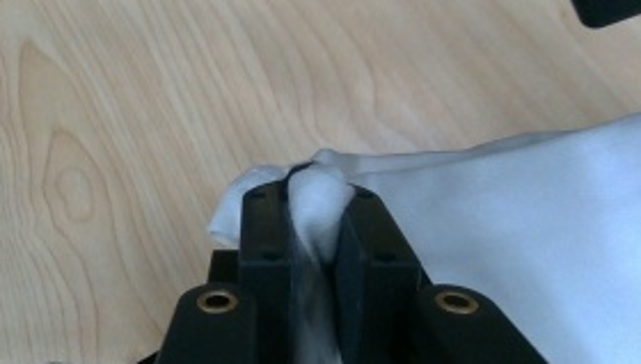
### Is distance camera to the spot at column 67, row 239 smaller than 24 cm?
Yep.

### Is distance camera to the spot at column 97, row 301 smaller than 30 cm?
Yep.

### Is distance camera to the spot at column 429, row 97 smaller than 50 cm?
Yep.

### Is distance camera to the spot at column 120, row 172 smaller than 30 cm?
Yep.

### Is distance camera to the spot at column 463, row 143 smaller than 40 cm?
Yep.

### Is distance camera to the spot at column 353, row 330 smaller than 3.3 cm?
Nope.

